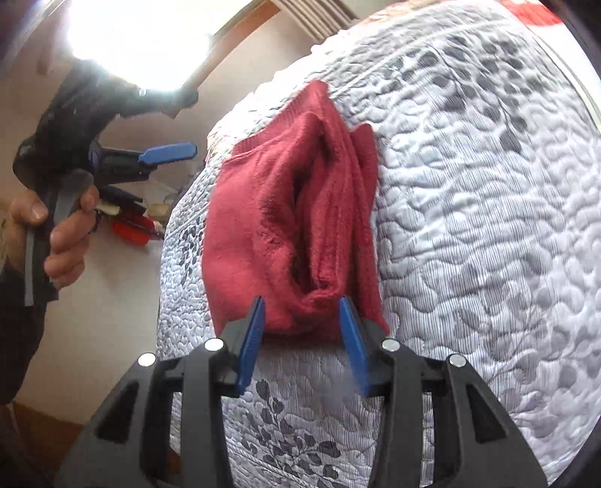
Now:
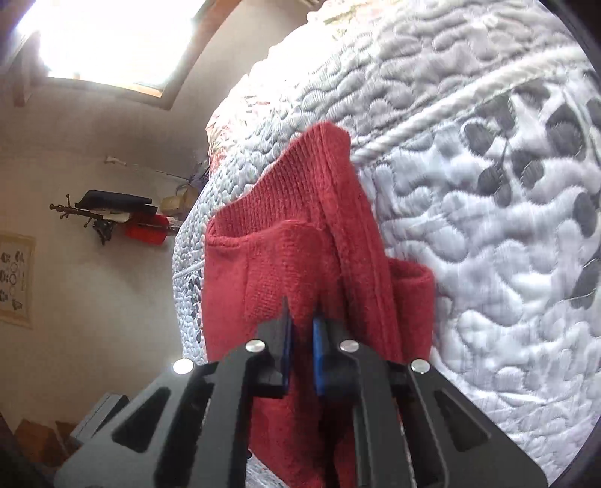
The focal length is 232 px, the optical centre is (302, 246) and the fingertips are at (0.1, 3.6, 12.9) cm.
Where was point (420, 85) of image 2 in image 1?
[366, 62]
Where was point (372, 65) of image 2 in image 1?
[345, 58]
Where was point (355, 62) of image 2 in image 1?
[338, 58]
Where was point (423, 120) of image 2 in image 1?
[365, 75]
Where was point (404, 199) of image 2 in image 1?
[356, 106]
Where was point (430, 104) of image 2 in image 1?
[369, 69]
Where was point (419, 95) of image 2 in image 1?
[365, 67]
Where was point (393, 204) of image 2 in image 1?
[351, 110]
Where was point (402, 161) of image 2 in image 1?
[356, 92]
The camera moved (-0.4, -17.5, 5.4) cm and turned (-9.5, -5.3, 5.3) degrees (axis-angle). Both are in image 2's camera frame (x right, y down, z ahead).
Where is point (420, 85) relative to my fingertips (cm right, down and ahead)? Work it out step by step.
Match in image 1: (366, 62)
Lens distortion: too large to triangulate
Depth ≈ 12.4 cm
Right of the camera ≈ 8.8 cm
Down from the camera ≈ -12.0 cm
From the fingertips = (right, down, depth) − fingertips = (8.8, -12.0, 12.4) − (0.1, 3.6, 12.9) = (8.7, -15.6, -0.5) cm
If I closed now, would that point be between the fingertips? no
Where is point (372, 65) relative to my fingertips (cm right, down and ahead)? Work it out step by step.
Match in image 1: (345, 58)
Lens distortion: too large to triangulate
Depth ≈ 15.0 cm
Right of the camera ≈ 6.1 cm
Down from the camera ≈ -15.9 cm
From the fingertips = (right, down, depth) − fingertips = (6.1, -15.9, 15.0) − (0.1, 3.6, 12.9) = (6.0, -19.5, 2.1) cm
If I closed now, would that point be between the fingertips? no
